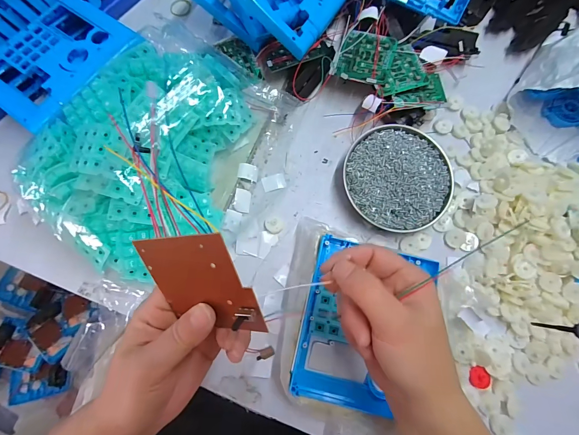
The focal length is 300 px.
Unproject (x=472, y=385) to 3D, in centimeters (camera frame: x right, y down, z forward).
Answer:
(20.5, 18.8, 33.7)

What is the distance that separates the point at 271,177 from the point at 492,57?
37.9 cm

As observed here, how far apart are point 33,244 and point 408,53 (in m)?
0.53

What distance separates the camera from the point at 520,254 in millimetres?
361

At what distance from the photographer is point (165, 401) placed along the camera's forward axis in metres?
0.21

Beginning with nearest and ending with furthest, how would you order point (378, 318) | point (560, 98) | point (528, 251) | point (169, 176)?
point (378, 318) < point (169, 176) < point (528, 251) < point (560, 98)

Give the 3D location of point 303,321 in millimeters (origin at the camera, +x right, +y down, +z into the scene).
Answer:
(15, 110, 317)

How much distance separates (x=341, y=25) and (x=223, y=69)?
0.684 feet

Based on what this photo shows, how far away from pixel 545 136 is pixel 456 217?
18.6 cm

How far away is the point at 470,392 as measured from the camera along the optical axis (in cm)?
33.5

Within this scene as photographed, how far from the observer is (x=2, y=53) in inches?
13.96

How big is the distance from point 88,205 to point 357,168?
0.30 meters

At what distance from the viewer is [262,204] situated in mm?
385

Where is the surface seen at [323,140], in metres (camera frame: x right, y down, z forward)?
(0.046, -0.105, 0.408)

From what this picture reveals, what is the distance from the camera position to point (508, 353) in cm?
34.3

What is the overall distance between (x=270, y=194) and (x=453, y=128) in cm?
26.7

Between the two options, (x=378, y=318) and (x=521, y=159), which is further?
(x=521, y=159)

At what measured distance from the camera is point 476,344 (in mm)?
342

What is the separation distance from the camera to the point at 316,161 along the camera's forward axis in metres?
0.40

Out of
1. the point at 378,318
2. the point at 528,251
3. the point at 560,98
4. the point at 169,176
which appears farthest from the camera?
the point at 560,98

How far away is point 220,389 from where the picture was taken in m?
0.33

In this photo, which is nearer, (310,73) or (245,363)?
(245,363)

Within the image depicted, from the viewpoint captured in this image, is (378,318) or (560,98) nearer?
(378,318)
